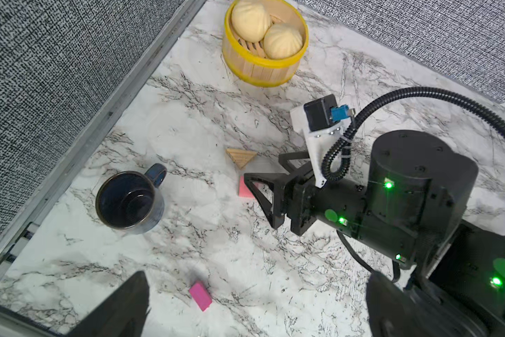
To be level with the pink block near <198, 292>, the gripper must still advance 13.2 cm.
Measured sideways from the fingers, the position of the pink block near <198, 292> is 7.1 cm left.
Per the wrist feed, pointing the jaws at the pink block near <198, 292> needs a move down.
